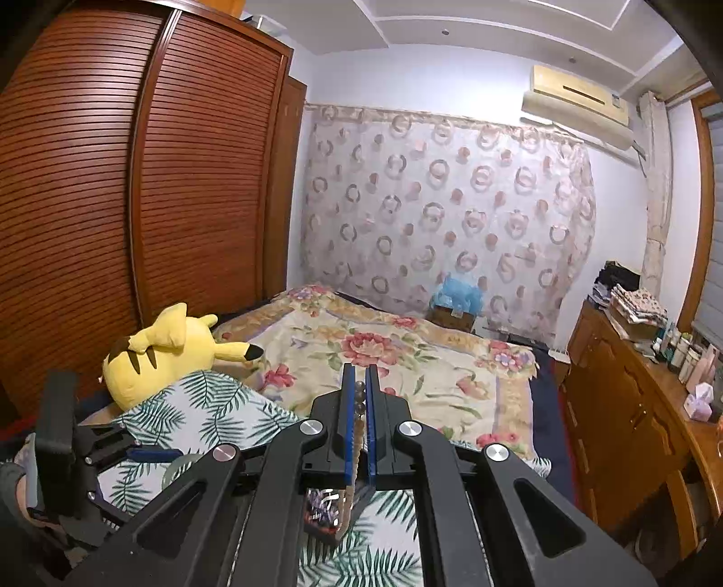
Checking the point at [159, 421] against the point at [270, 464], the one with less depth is the point at [270, 464].
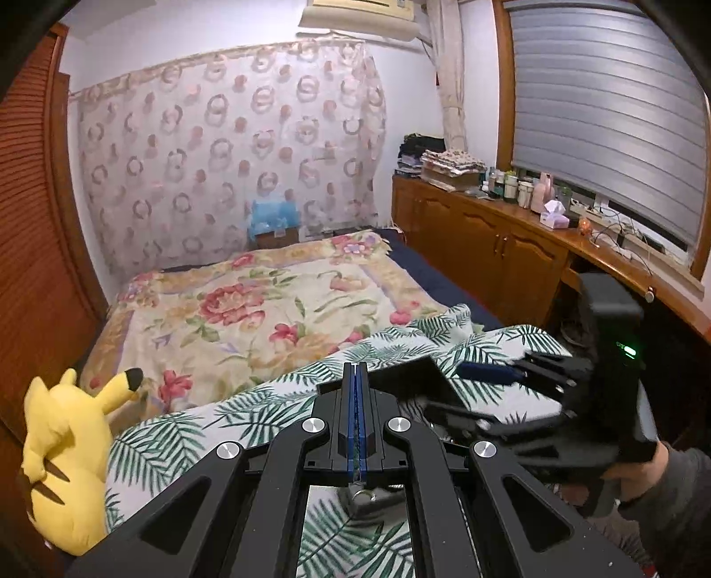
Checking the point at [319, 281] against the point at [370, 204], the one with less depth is the point at [319, 281].
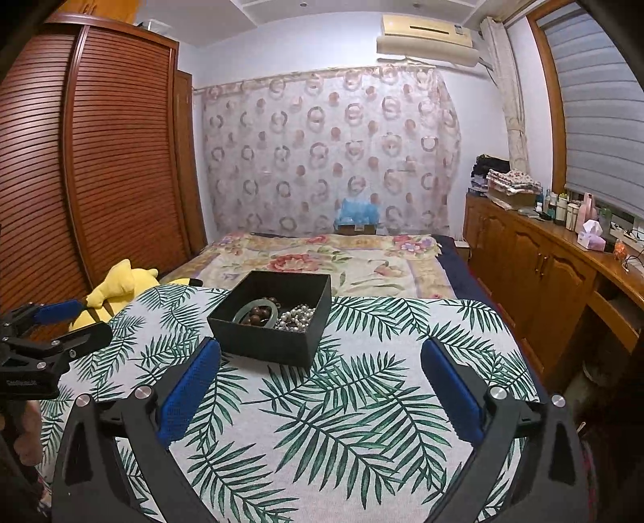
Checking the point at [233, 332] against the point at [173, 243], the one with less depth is the point at [233, 332].
